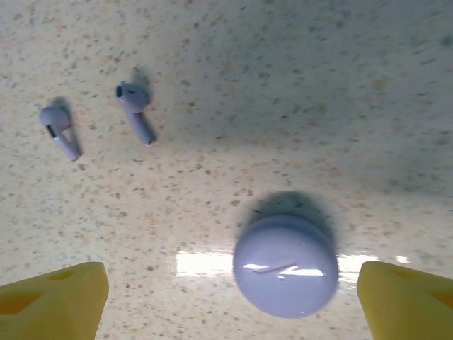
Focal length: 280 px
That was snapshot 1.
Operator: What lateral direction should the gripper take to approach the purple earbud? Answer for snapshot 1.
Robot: left
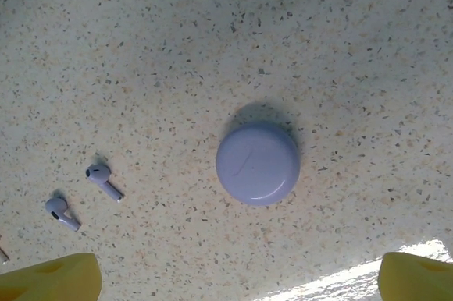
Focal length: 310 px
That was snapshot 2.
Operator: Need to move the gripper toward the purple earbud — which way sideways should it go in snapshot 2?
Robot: left
